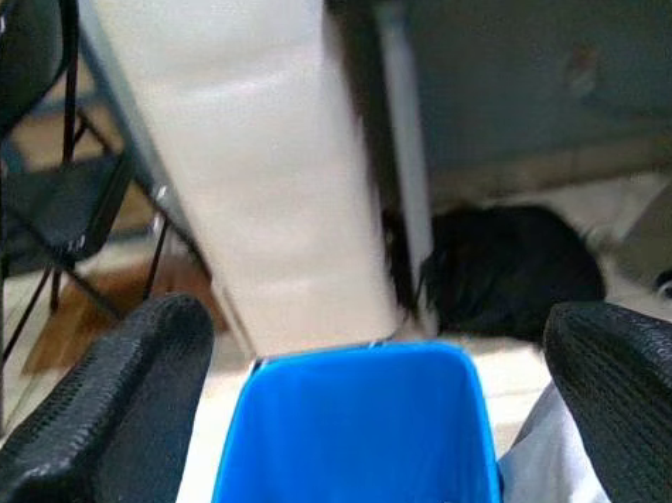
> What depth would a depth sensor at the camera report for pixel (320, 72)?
The camera sees pixel (320, 72) at a depth of 31.4 inches.
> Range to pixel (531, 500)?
The camera's distance to pixel (531, 500) comes out to 15.7 inches.
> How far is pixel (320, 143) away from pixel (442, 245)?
A string stretched from pixel (320, 143) to pixel (442, 245) would measure 12.9 inches.
